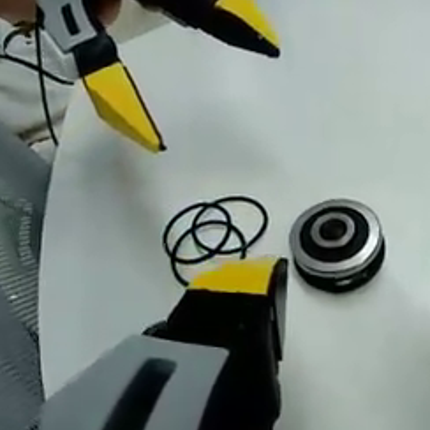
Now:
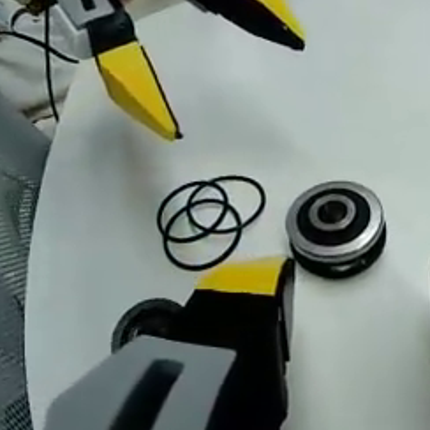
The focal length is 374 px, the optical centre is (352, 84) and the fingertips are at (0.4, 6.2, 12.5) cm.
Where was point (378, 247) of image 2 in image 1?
[377, 261]
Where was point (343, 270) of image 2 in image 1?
[344, 284]
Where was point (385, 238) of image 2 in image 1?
[384, 253]
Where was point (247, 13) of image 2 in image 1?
[226, 26]
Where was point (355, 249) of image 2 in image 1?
[355, 264]
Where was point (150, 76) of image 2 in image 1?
[133, 94]
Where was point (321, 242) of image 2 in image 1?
[323, 258]
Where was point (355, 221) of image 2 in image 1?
[354, 237]
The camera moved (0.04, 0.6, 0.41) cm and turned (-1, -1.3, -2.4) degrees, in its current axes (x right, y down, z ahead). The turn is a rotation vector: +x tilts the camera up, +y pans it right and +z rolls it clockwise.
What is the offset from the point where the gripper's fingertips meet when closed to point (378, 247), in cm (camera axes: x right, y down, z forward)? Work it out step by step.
In image 1: (377, 261)
Lens distortion: too large to triangulate
Depth ≈ 14.4 cm
Right of the camera ≈ 1.0 cm
Down from the camera ≈ 6.8 cm
Offset = (right, down, depth) − fingertips = (1.0, 6.8, 14.4) − (0.4, 6.2, 12.5) = (0.6, 0.6, 1.9) cm
Between the fingers? no
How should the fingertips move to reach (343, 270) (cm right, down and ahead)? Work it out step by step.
In image 1: (344, 284)
Lens distortion: too large to triangulate
Depth ≈ 13.8 cm
Right of the camera ≈ -0.4 cm
Down from the camera ≈ 7.6 cm
Offset = (right, down, depth) − fingertips = (-0.4, 7.6, 13.8) − (0.4, 6.2, 12.5) = (-0.8, 1.4, 1.3) cm
Between the fingers? maybe
